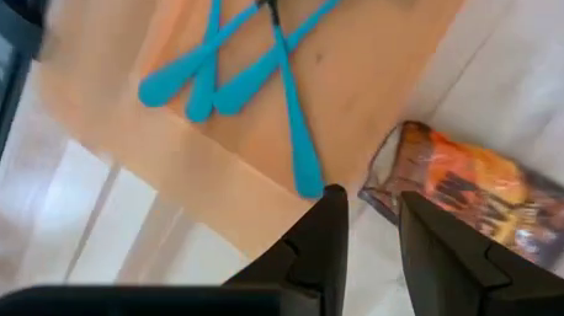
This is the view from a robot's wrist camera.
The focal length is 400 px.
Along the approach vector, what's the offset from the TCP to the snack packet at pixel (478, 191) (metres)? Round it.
approx. 0.10m
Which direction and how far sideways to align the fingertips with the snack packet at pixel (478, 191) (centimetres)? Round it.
7cm to the right
